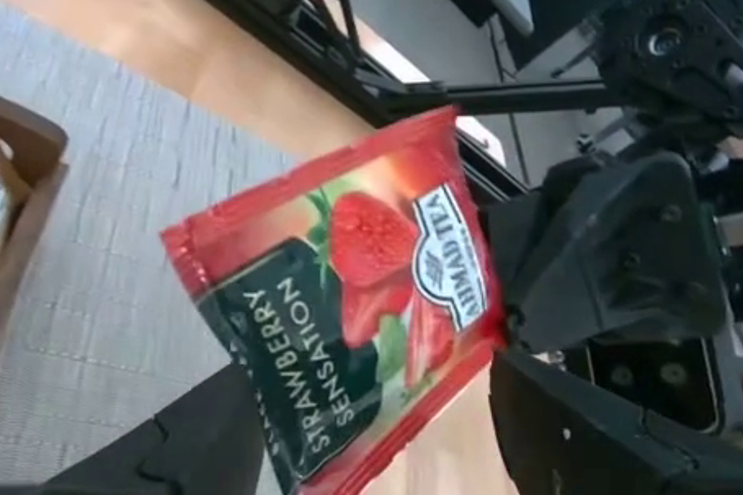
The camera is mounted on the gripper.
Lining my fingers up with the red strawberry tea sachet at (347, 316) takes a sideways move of 0.6 centimetres left.
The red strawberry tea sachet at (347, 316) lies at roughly 10.5 centimetres from the camera.
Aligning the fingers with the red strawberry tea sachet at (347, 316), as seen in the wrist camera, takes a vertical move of 1.1 centimetres up.
